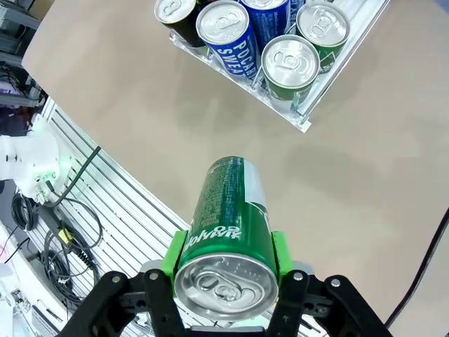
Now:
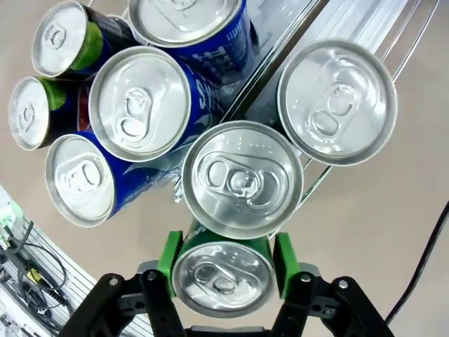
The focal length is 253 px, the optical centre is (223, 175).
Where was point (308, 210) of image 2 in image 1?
[343, 116]
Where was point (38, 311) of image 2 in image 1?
[59, 280]
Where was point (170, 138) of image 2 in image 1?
[280, 2]
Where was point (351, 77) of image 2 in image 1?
out of view
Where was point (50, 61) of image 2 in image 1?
out of view
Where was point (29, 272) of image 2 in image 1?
[61, 231]
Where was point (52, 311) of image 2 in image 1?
[73, 281]
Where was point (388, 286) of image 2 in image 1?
[415, 196]
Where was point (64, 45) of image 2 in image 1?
out of view
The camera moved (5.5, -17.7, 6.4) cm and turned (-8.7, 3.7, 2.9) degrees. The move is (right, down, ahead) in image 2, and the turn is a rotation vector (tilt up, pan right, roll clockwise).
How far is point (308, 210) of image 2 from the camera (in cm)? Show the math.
Same point in image 1: (343, 116)
Lens distortion: too large to triangulate
Depth by eye: about 25.2 cm
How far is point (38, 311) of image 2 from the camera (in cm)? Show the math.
Same point in image 1: (59, 280)
Lens distortion: too large to triangulate
Depth by eye: about 56.5 cm
